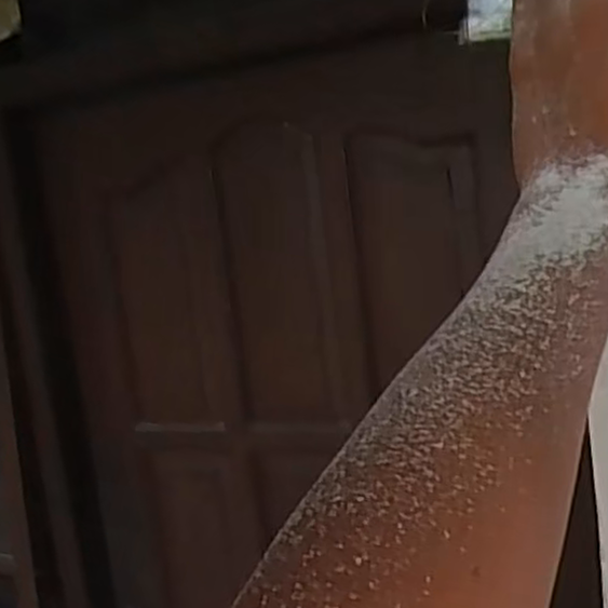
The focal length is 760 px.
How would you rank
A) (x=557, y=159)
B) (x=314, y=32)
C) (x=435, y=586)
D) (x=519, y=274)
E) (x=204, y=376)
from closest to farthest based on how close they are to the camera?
(x=435, y=586) < (x=519, y=274) < (x=557, y=159) < (x=314, y=32) < (x=204, y=376)

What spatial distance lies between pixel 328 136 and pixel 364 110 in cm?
5.8

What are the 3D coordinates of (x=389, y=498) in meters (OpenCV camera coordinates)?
(0.020, 0.045, 0.176)

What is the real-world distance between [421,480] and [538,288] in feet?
0.32

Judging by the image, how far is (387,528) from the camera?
16.8cm

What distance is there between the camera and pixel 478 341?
231 mm

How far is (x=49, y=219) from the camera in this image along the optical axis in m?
1.15

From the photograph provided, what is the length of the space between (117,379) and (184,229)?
268 millimetres

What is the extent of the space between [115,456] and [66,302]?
26.3cm

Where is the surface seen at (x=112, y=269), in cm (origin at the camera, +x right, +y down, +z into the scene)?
(-28.6, -5.1, 115.1)

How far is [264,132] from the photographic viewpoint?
102.9cm

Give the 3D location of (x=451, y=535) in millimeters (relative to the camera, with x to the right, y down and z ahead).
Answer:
(34, 52, 171)

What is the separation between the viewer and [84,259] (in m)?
1.15

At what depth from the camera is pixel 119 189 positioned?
44.44 inches

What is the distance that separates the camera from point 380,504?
17.4cm

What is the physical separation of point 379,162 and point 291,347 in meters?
0.28

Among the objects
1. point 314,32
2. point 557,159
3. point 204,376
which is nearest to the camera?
point 557,159

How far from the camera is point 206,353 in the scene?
3.701ft

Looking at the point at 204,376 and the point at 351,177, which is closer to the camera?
the point at 351,177

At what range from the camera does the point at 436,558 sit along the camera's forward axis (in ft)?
0.54

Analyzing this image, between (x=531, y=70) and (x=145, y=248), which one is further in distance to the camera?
(x=145, y=248)

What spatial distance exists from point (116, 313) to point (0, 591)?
563 millimetres

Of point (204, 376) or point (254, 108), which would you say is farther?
point (204, 376)
